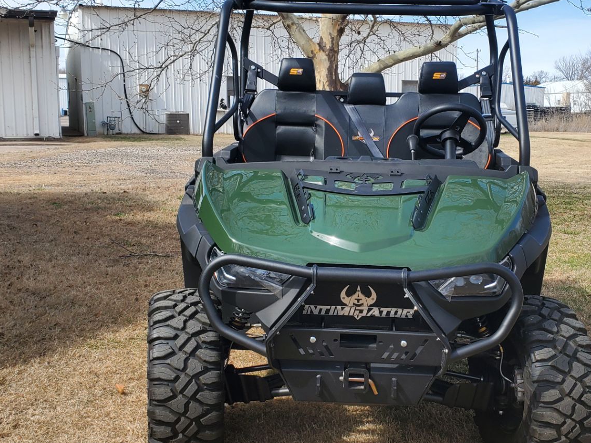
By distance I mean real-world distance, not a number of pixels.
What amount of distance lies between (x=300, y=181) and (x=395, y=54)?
22.1ft

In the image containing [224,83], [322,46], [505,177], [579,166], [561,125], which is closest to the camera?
[505,177]

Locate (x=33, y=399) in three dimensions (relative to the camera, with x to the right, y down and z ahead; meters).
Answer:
(-1.13, 0.77, 3.44)

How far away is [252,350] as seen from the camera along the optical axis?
2377 millimetres

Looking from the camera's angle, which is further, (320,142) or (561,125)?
(561,125)

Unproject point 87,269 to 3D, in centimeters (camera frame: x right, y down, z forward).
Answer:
(-147, 34, 562)

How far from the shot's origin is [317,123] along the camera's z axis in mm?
3977

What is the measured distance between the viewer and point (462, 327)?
8.68ft

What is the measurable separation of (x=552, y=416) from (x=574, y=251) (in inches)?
170

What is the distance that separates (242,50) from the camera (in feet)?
13.0

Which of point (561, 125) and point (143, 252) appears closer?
point (143, 252)

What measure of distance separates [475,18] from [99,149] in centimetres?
1112

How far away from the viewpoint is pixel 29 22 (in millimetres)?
19274

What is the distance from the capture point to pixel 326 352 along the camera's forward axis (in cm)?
235

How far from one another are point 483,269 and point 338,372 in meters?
0.54

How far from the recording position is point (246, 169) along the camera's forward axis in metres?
3.11

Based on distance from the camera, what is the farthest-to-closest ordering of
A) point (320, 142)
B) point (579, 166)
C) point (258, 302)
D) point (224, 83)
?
point (224, 83) > point (579, 166) > point (320, 142) > point (258, 302)

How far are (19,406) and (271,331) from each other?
1577 mm

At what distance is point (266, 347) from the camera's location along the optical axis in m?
2.34

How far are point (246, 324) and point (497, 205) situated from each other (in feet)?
3.14

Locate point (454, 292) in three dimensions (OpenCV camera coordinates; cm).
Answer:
(49, 22, 235)

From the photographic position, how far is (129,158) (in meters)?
15.0
